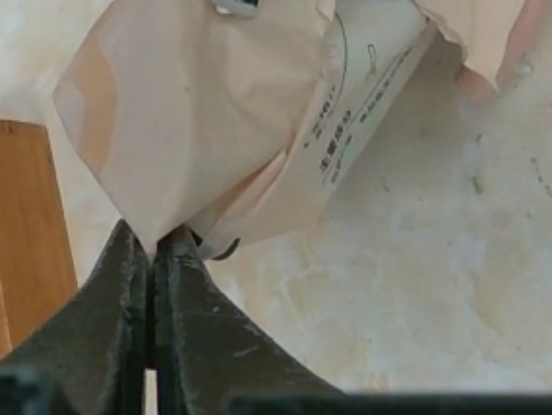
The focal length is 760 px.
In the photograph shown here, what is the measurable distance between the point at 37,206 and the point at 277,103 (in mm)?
238

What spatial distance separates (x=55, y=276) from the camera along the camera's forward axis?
0.347m

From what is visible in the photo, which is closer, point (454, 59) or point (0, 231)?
point (454, 59)

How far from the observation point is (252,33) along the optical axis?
13.8cm

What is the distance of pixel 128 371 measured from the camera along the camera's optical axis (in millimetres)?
82

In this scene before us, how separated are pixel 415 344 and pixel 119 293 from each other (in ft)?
0.640

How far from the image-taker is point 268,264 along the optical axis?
312mm

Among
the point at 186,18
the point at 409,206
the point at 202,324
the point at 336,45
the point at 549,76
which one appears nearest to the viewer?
the point at 202,324

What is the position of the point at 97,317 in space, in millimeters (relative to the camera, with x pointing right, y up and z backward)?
(-23, -14, -97)

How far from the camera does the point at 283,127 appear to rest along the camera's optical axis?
0.144m

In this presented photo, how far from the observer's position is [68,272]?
1.167ft

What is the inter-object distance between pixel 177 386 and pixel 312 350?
0.230m

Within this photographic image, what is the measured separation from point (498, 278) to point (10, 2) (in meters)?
0.276

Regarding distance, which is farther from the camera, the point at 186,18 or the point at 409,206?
the point at 409,206

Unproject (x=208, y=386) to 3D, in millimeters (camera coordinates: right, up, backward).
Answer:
(-7, -18, -78)

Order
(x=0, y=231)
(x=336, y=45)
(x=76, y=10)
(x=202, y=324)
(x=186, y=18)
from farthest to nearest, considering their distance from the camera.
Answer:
(x=76, y=10) > (x=0, y=231) > (x=336, y=45) > (x=186, y=18) > (x=202, y=324)

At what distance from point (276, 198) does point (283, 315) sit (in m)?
0.163

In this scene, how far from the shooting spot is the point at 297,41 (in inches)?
5.69

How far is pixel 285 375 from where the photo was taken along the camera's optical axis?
8.3 centimetres

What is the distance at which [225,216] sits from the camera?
14.5 cm

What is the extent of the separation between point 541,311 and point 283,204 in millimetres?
140

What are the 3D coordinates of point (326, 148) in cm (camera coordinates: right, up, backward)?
(1.0, 1.3, -16.2)

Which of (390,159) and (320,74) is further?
(390,159)
